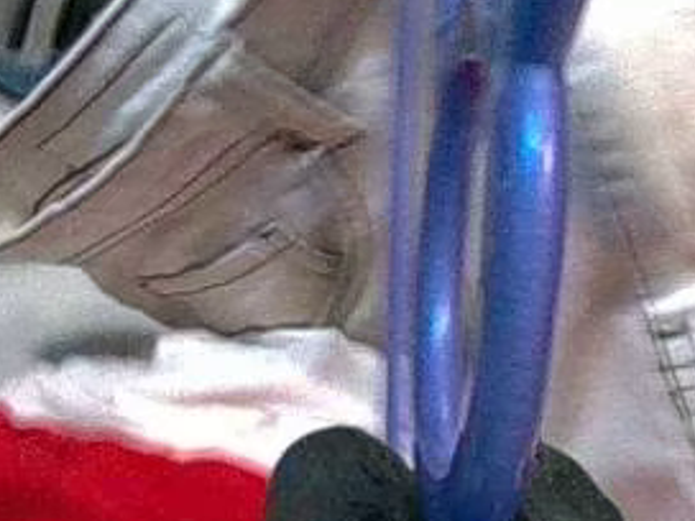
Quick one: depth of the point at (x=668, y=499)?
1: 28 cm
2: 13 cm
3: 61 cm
1
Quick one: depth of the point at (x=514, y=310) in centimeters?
7 cm
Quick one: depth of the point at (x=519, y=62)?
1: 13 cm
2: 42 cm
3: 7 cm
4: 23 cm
3
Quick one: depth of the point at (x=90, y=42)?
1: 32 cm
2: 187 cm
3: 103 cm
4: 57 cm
1
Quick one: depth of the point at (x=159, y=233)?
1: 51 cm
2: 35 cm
2
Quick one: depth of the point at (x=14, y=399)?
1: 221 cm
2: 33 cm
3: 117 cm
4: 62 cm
2
